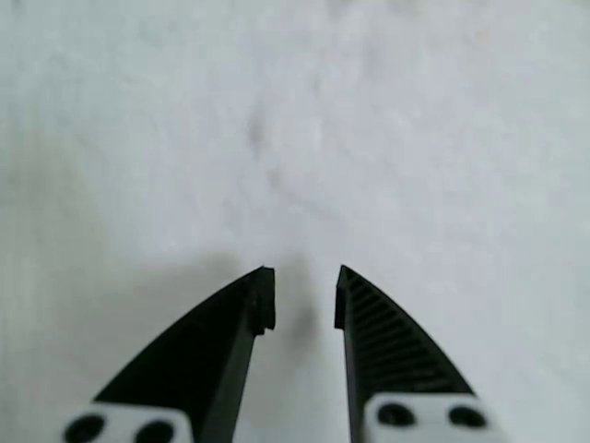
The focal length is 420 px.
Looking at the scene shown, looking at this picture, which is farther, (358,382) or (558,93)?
(558,93)

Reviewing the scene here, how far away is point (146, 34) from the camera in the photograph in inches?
6.29

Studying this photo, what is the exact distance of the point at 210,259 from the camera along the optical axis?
14.6cm

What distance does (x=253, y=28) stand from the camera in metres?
0.157

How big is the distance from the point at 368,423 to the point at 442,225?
8.6cm

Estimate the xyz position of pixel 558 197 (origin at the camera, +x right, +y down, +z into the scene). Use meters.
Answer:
(0.089, -0.008, 0.141)

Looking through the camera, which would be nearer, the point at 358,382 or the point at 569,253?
the point at 358,382

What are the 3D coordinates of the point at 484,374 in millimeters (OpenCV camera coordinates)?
(61, 49, 135)

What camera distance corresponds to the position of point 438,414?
0.073 meters

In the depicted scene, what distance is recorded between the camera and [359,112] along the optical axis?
0.149 meters

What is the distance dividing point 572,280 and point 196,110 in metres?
0.142

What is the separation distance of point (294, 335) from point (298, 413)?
0.025 meters

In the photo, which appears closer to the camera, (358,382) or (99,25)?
(358,382)

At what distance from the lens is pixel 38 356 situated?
146 mm

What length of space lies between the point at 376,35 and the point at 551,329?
4.62 inches

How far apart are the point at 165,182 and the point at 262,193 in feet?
0.117

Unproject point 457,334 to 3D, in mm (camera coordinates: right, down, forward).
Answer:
(53, 37, 137)

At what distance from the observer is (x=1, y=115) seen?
160 mm

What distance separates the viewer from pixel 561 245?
0.455ft

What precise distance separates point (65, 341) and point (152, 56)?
0.108 meters

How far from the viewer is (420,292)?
0.139 meters
